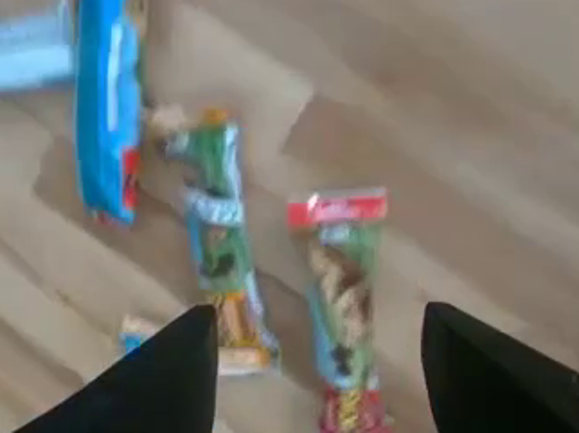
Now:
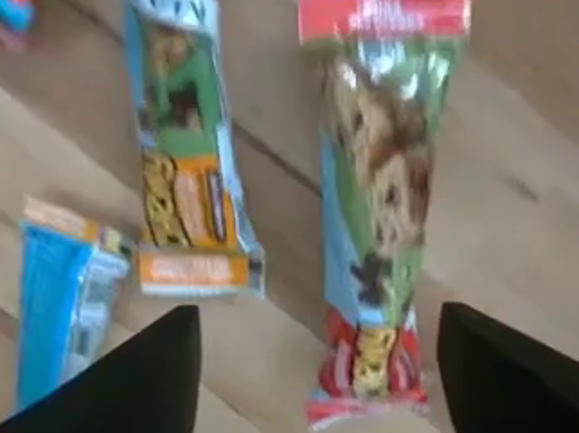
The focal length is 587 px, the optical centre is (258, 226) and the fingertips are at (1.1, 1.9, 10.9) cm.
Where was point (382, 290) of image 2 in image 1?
[349, 367]
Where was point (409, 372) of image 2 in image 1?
[375, 416]
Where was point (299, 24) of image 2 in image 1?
[291, 218]
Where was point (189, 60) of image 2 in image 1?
[228, 240]
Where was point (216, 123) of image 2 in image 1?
[245, 272]
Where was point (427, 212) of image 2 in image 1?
[370, 320]
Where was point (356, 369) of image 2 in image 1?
[340, 415]
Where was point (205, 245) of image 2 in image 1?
[241, 343]
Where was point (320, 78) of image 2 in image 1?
[304, 248]
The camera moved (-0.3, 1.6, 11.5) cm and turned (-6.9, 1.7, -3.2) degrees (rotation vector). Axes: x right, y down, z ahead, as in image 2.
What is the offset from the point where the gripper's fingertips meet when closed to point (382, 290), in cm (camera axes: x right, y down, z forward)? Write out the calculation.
Match in image 1: (349, 367)
Lens distortion: small
Without the rotation = (349, 367) rotated by (6.9, -1.7, 3.2) degrees = (324, 298)
Shift in x = 324 - 382 = -58 px
Pixels from centre = 324 - 258 = 66 px
Depth = (focal length * move right - pixels from centre * move ahead) / shift = (587 * (-0.3) - 66 * 11.5) / (-58) = (-176.1 - 759) / (-58) = -935.1 / (-58) = 16.1 cm
Right of the camera = (x - centre x) * depth / focal length = (382 - 258) * 16.1 / 587 = 3.4 cm
Down from the camera = (y - centre y) * depth / focal length = (290 - 226) * 16.1 / 587 = 1.8 cm
Offset = (right, down, depth) - fingertips = (3.4, 1.8, 16.1) - (1.1, 1.9, 10.9) = (2.3, -0.1, 5.2) cm
Would closing now pinch that exact spot? no
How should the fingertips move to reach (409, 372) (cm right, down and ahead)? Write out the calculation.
Match in image 1: (375, 416)
Lens distortion: small
Without the rotation = (375, 416) rotated by (6.9, -1.7, 3.2) degrees = (345, 345)
Shift in x = 345 - 409 = -64 px
Pixels from centre = 345 - 258 = 87 px
Depth = (focal length * move right - pixels from centre * move ahead) / shift = (587 * (-0.3) - 87 * 11.5) / (-64) = (-176.1 - 1000.5) / (-64) = -1176.6 / (-64) = 18.4 cm
Right of the camera = (x - centre x) * depth / focal length = (409 - 258) * 18.4 / 587 = 4.7 cm
Down from the camera = (y - centre y) * depth / focal length = (372 - 226) * 18.4 / 587 = 4.6 cm
Offset = (right, down, depth) - fingertips = (4.7, 4.6, 18.4) - (1.1, 1.9, 10.9) = (3.6, 2.7, 7.5) cm
Would closing now pinch that exact spot? no
